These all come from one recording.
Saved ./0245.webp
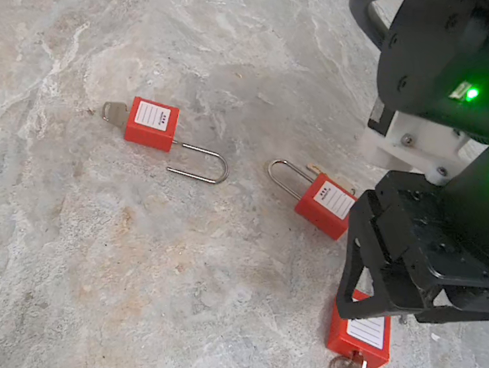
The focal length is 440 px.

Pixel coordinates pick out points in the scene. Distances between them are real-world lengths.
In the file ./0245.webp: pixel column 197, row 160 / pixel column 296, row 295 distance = 145 mm.
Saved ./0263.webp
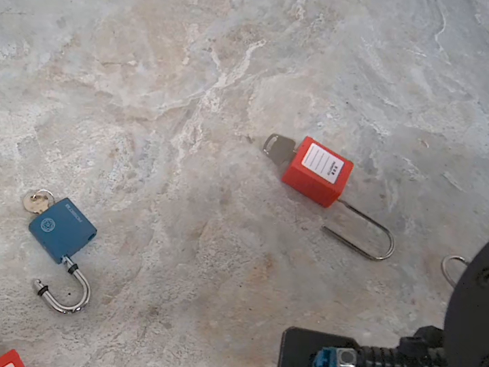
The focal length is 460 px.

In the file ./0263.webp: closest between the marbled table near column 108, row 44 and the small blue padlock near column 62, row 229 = The small blue padlock.
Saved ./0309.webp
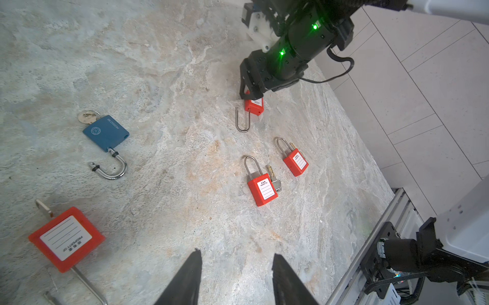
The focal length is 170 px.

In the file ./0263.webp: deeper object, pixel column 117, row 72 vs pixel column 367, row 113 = Pixel column 367, row 113.
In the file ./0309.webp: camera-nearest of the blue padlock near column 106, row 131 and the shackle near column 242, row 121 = The blue padlock.
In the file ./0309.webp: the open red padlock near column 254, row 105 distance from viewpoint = 372 mm.
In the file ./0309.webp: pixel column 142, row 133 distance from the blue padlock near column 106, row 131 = 45 mm.
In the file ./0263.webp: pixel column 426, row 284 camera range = 421 mm.
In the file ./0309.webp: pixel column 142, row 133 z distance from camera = 259 mm.
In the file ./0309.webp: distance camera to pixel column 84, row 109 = 235 mm.
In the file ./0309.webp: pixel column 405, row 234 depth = 492 mm.
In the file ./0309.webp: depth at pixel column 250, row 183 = 307 mm.
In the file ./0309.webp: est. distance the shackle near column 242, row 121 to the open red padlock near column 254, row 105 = 43 mm.
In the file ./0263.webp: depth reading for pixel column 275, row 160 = 438 mm.
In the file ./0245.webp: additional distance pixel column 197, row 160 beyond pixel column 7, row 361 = 153 mm.
